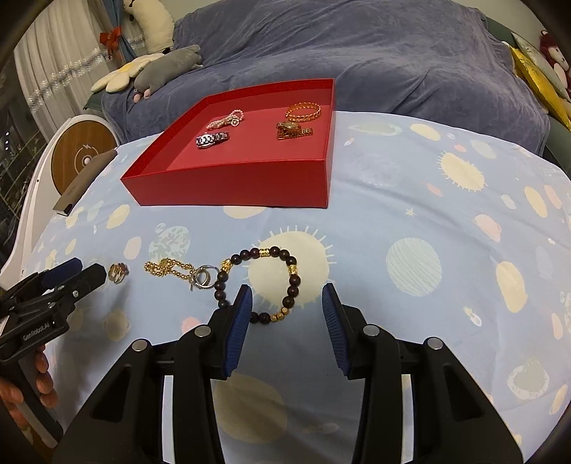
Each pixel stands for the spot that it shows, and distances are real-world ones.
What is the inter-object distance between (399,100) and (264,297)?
735mm

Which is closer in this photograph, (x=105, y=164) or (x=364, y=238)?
(x=364, y=238)

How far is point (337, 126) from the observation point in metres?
0.269

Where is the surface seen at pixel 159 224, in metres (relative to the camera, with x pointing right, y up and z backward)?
(-0.140, 0.008, -0.215)

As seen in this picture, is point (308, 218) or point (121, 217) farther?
point (121, 217)

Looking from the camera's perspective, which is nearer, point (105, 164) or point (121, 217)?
point (121, 217)

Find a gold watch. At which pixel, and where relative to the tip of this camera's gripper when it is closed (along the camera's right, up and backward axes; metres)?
[293, 129], offset (0.009, 0.165, -0.127)

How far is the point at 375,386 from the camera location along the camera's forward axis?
0.152 feet

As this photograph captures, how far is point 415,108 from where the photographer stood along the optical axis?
1.815 ft

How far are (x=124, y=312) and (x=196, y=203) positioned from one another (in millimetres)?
135

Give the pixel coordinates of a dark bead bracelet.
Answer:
(262, 284)

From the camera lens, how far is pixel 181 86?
0.740 metres

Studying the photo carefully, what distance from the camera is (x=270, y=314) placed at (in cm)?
14.0

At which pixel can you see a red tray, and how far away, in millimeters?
[228,186], 186 millimeters

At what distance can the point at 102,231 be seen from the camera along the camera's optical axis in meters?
0.233

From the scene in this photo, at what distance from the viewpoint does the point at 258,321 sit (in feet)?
0.454

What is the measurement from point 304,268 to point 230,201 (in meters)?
0.098

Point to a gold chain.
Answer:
(171, 268)

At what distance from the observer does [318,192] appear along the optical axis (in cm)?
17.2

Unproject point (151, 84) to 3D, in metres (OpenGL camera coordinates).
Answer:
(-0.697, 0.763, -0.790)

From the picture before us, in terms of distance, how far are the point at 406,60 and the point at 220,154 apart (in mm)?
813
